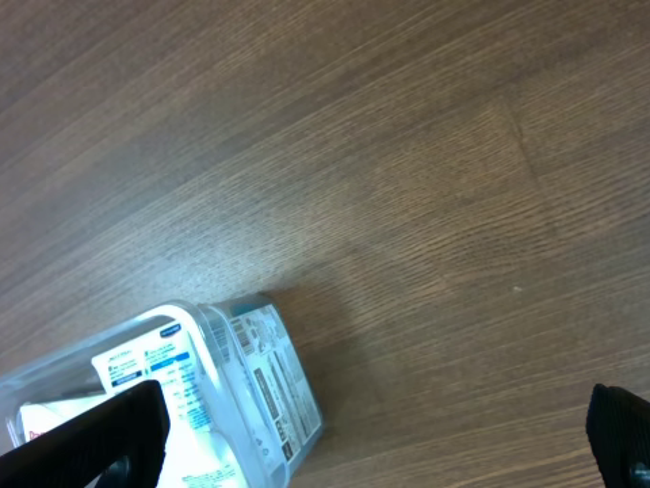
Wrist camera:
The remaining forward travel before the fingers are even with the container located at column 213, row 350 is 11.8 cm.
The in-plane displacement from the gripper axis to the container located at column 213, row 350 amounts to 9.5 cm to the left and 8.0 cm down.
